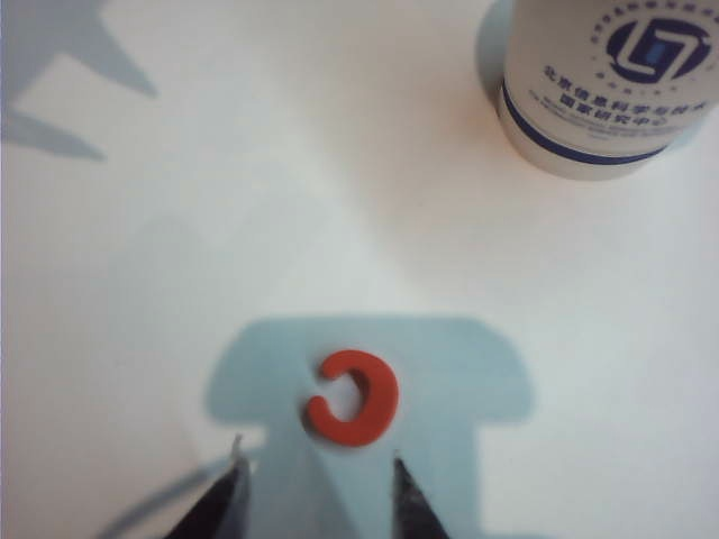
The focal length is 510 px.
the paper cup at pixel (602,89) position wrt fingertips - 61mm to the right; 56mm up; 58mm forward
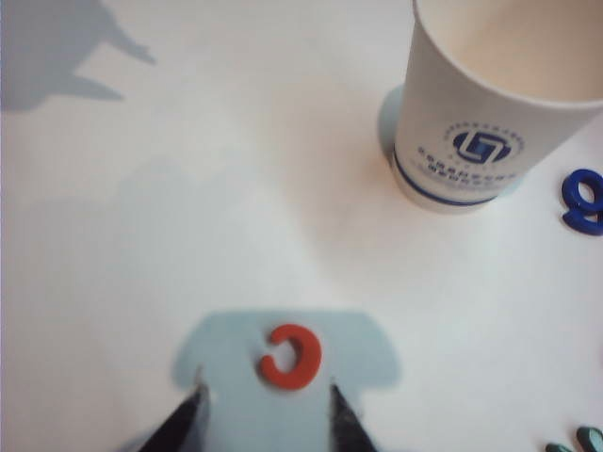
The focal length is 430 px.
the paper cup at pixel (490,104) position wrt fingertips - 60mm to the right; 46mm up; 62mm forward
